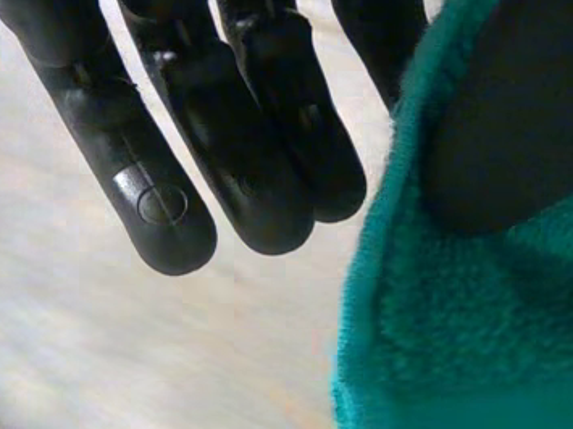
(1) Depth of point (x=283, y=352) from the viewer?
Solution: 22.9in
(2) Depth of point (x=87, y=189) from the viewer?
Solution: 28.2in
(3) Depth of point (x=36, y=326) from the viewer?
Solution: 28.0in
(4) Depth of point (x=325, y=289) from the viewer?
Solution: 22.8in
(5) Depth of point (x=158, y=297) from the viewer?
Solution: 25.7in
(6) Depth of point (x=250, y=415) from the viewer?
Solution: 22.9in
